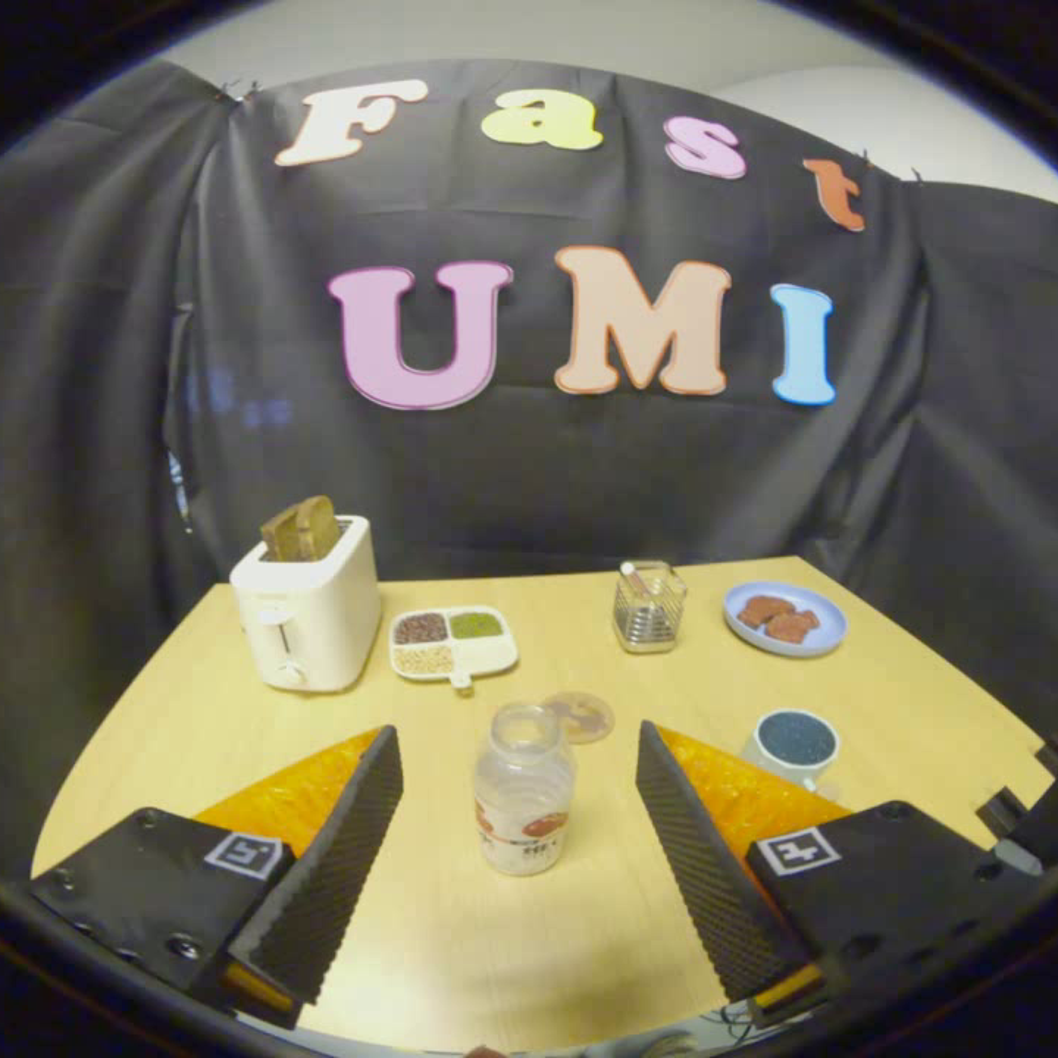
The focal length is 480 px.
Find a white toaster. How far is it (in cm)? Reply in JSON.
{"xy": [309, 604], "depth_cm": 42.0}
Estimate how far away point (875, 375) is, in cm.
86.4
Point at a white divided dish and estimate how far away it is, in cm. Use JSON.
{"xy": [453, 659], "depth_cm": 53.7}
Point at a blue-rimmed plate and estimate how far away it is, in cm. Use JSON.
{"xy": [798, 597], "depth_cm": 70.5}
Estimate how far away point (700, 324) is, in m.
0.780
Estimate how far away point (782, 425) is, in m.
0.899
